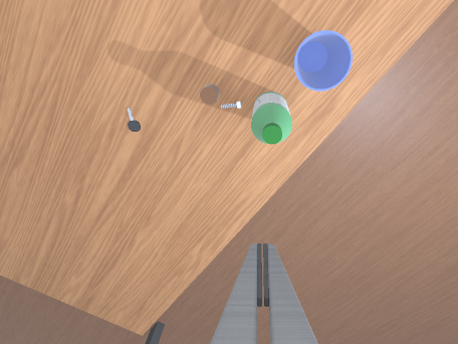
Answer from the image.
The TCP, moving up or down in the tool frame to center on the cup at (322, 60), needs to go 5.8 cm up.
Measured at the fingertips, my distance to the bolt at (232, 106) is 39.5 cm.
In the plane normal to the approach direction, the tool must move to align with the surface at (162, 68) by 19.1 cm to the left and 4.1 cm up.
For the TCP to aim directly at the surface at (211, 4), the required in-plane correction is 8.7 cm to the left and 14.9 cm up.
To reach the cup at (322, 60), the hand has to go right.
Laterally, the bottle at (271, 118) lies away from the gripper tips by 1.8 cm to the right.
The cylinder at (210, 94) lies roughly 38.5 cm from the fingertips.
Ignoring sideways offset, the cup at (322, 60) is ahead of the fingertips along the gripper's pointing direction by 39.3 cm.
